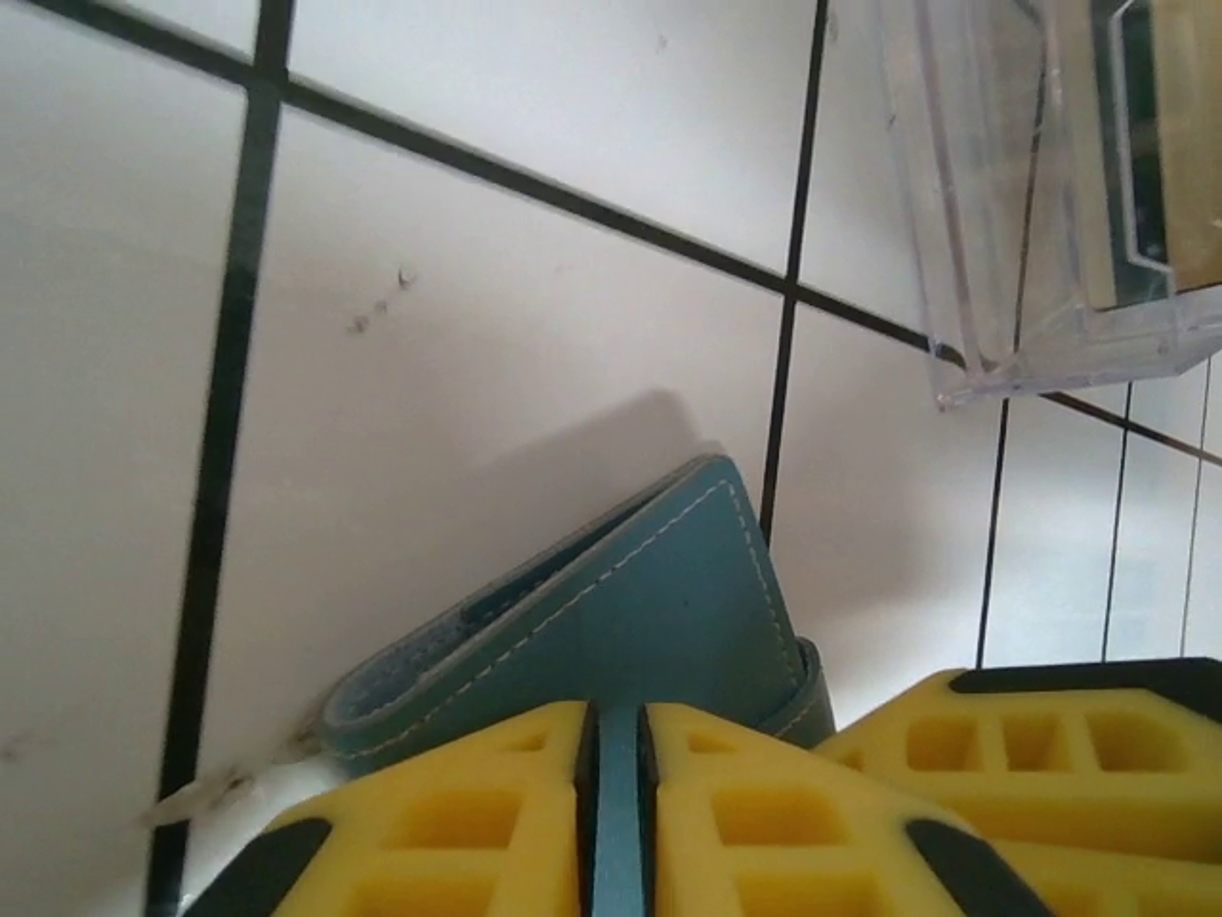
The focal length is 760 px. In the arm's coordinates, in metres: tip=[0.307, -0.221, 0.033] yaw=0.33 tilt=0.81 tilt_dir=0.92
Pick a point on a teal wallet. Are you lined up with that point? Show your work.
Teal wallet: at (655, 602)
Going straight down, the gripper lands at: (502, 684)
Offset right in the image: about 0.014 m
Offset up in the image: about 0.013 m
Image right, in the arm's axes = (cos(yaw), sin(yaw)) = (cos(0.33), sin(0.33)) = (0.946, 0.324)
Image up, in the arm's axes = (-sin(yaw), cos(yaw)) = (-0.324, 0.946)
Move = offset right * image right + offset up * image up = 0.014 * (0.946, 0.324) + 0.013 * (-0.324, 0.946) = (0.009, 0.017) m
Goal = tip + move = (0.307, -0.221) + (0.009, 0.017) = (0.316, -0.204) m
Distance to move = sqrt(0.009^2 + 0.017^2) = 0.019 m
Lined up (within 0.02 m)? 0.019 < 0.02, so yes
